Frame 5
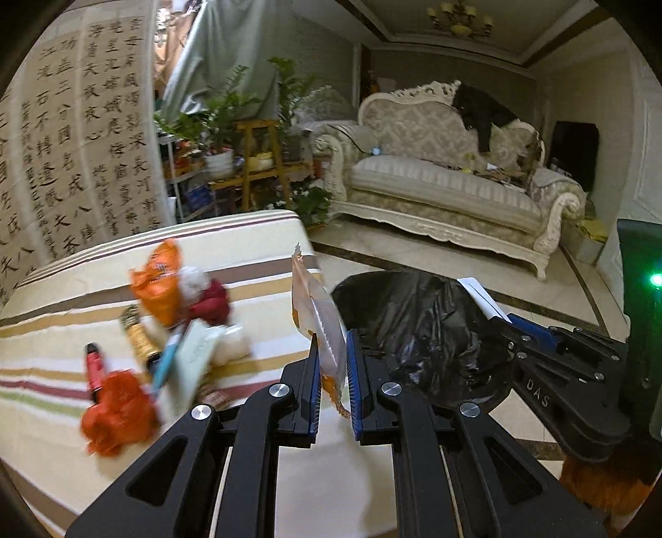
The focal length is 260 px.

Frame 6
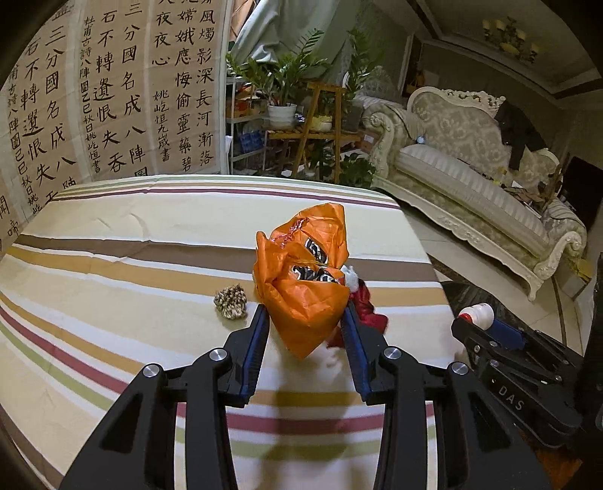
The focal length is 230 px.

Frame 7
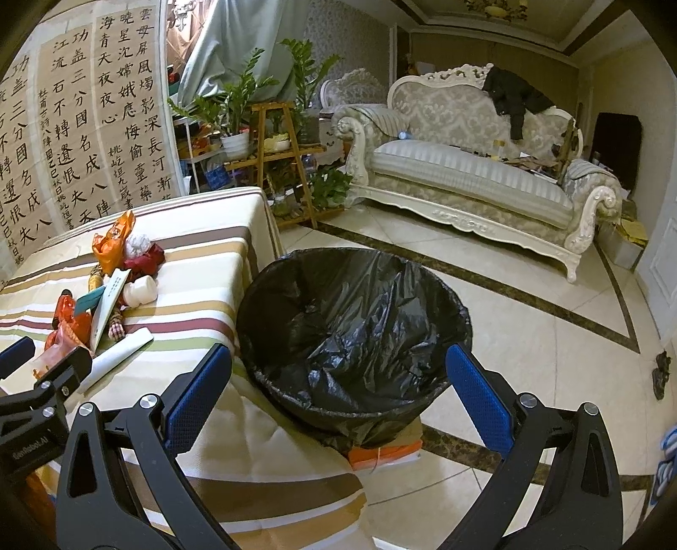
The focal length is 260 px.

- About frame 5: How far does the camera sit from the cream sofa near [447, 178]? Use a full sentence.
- The photo places the cream sofa near [447, 178] at a depth of 1.315 m.
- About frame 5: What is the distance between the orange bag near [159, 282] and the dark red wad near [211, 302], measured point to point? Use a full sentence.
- The orange bag near [159, 282] and the dark red wad near [211, 302] are 0.053 m apart.
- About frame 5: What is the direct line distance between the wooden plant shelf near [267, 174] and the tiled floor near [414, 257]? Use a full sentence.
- The 3D distance between the wooden plant shelf near [267, 174] and the tiled floor near [414, 257] comes to 0.965 m.
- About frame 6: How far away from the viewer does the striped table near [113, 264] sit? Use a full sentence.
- Measured from the camera, the striped table near [113, 264] is 0.196 m away.
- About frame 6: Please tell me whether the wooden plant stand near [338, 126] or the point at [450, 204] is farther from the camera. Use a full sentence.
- As for the wooden plant stand near [338, 126] and the point at [450, 204], the farther away is the point at [450, 204].
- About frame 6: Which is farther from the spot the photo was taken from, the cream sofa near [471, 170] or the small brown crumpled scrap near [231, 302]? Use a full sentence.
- When the cream sofa near [471, 170] and the small brown crumpled scrap near [231, 302] are compared by camera distance, the farther is the cream sofa.
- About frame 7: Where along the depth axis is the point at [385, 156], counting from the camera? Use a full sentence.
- From where the picture was taken, the point at [385, 156] is about 1.428 m away.
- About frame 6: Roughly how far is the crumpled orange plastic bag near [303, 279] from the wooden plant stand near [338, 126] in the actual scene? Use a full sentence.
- Taking depth into account, the crumpled orange plastic bag near [303, 279] and the wooden plant stand near [338, 126] are 1.217 m apart.
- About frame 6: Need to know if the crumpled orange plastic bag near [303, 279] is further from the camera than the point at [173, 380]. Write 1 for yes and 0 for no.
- 1
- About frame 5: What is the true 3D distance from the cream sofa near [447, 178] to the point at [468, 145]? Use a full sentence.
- From the cream sofa near [447, 178] to the point at [468, 145] it is 0.630 m.
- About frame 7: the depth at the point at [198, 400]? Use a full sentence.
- The point at [198, 400] has a depth from the camera of 0.075 m.
